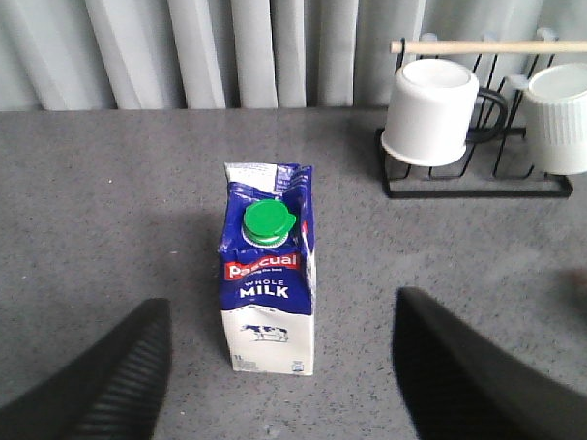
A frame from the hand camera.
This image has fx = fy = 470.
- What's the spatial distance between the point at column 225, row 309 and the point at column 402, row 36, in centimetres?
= 48.3
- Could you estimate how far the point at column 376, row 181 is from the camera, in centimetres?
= 62.3
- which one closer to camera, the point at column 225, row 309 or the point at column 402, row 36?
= point at column 225, row 309
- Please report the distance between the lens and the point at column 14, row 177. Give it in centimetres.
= 63.1
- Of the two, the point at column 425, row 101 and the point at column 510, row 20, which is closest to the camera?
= point at column 425, row 101
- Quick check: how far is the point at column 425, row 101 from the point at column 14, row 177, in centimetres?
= 53.0
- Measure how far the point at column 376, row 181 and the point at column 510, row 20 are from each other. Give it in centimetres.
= 28.3
